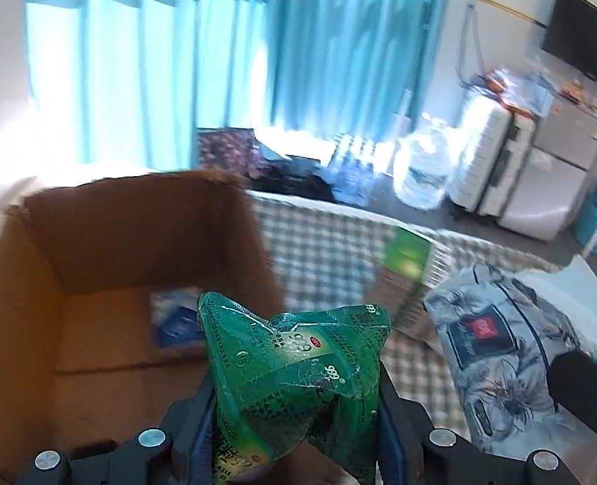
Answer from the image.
Q: What's the distance to the point at 314,289 from the camera position?
(a) 25.0 cm (b) 41.2 cm
A: (b)
Q: Depth of the point at 95,0 from the viewer?
(a) 153.7 cm (b) 59.2 cm (c) 95.3 cm
A: (b)
Q: Compute the depth of the point at 268,174 in camera coordinates.
(a) 327.7 cm (b) 226.9 cm (c) 473.3 cm (d) 157.2 cm
A: (d)
Q: How far would I have to move to get from the point at 347,444 to the point at 171,126 in a straight line?
(a) 114.2 cm (b) 197.8 cm (c) 342.5 cm
A: (a)
